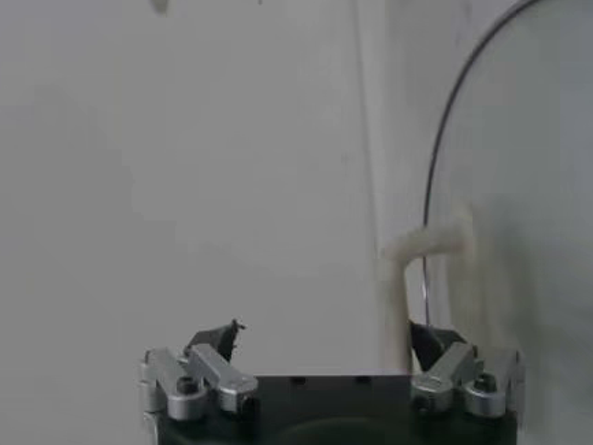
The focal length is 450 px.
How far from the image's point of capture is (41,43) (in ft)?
1.885

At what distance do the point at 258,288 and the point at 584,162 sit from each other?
0.437 meters

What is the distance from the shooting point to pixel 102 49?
58.1 centimetres

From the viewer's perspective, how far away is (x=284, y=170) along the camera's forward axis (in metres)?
0.591

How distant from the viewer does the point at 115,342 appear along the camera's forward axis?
547 millimetres

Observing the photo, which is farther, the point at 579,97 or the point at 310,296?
the point at 310,296

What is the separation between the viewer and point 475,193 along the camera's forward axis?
0.942ft

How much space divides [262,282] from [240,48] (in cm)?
30.8

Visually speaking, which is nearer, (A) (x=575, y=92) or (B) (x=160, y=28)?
(A) (x=575, y=92)

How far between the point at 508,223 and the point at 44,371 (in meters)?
0.538

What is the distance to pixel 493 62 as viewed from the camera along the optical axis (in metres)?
0.250

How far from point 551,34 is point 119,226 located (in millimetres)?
501

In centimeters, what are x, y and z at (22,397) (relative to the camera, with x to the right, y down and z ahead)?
(-32.5, 20.7, 52.9)

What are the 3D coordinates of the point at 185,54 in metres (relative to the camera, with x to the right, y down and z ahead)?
(-0.145, -0.220, 0.592)

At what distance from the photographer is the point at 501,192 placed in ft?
0.818

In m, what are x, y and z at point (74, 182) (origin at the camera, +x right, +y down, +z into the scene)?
(-0.277, -0.049, 0.562)

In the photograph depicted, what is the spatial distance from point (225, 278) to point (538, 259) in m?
0.412

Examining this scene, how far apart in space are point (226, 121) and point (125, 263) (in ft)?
0.727

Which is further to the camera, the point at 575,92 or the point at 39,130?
the point at 39,130

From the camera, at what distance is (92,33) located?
582 millimetres

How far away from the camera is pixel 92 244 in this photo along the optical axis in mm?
557
